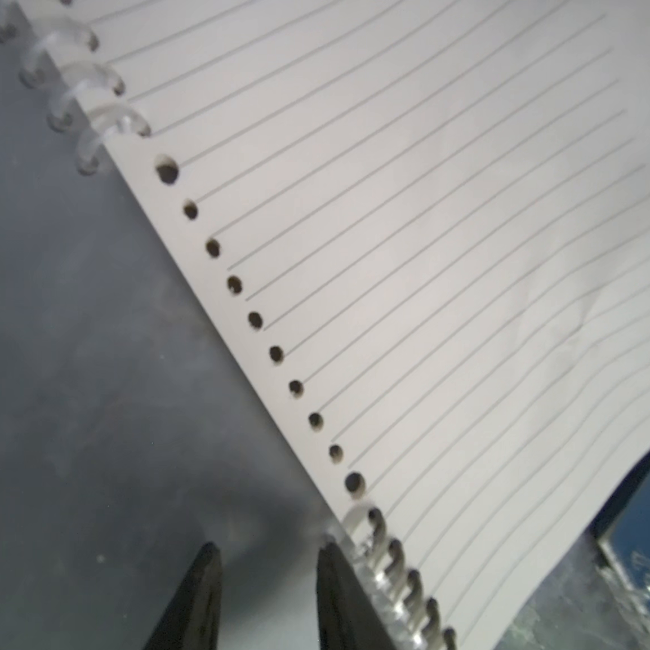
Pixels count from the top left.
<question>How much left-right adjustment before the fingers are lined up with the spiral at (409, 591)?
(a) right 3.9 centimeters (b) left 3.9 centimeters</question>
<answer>a</answer>
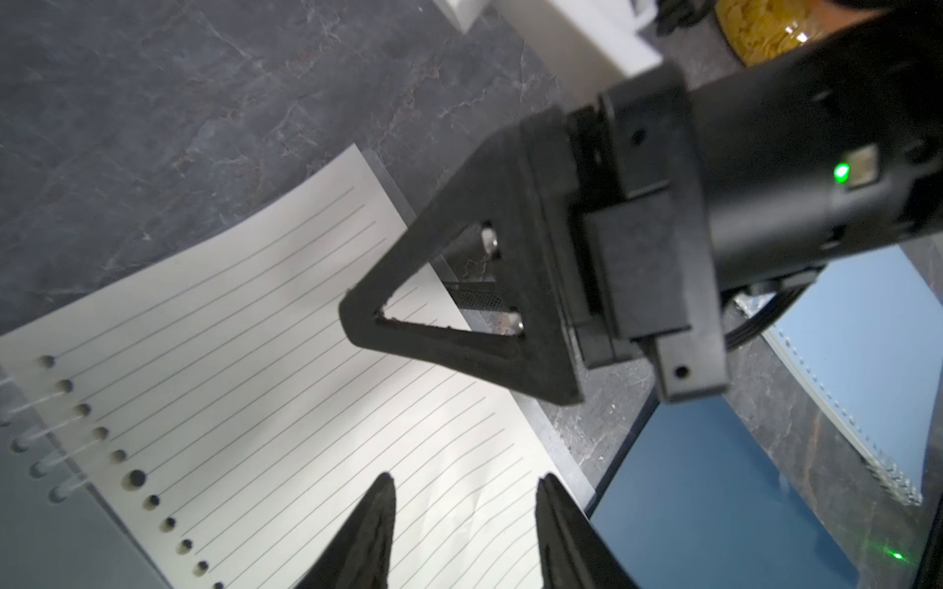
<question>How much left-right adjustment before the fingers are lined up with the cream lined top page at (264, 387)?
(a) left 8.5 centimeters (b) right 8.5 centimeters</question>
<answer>a</answer>
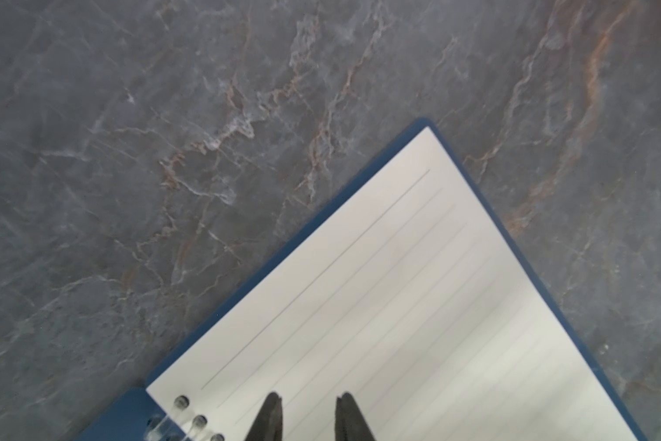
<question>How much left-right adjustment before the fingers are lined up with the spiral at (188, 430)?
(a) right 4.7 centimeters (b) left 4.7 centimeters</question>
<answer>b</answer>
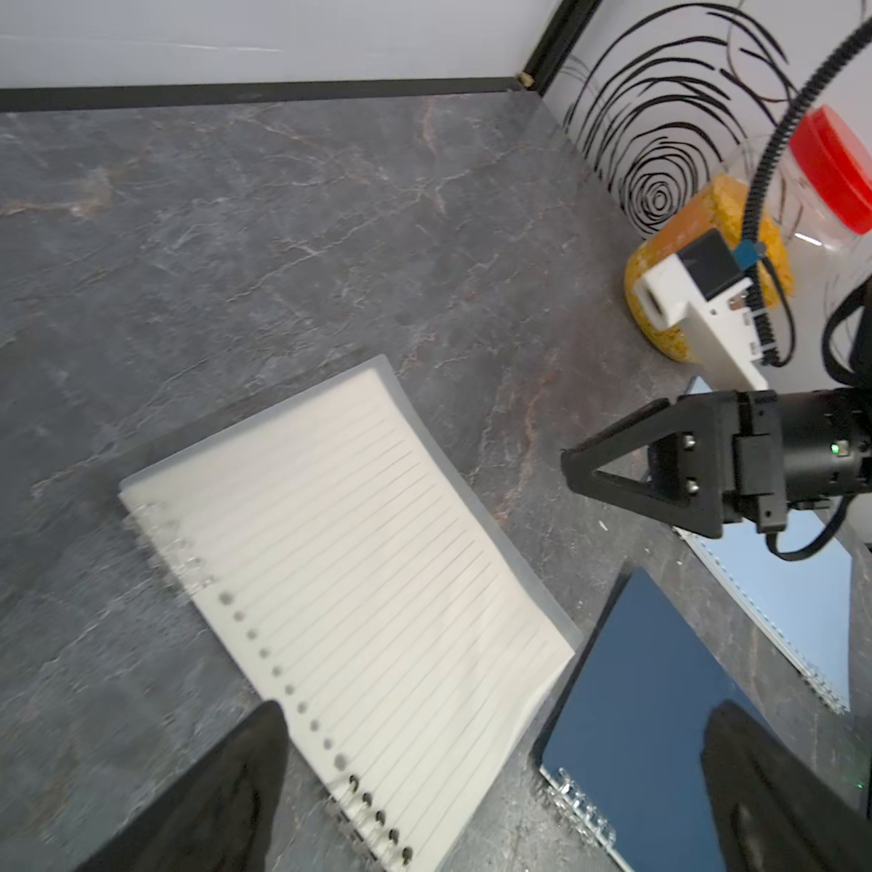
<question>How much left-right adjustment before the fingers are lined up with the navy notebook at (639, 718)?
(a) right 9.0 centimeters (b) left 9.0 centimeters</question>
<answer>a</answer>
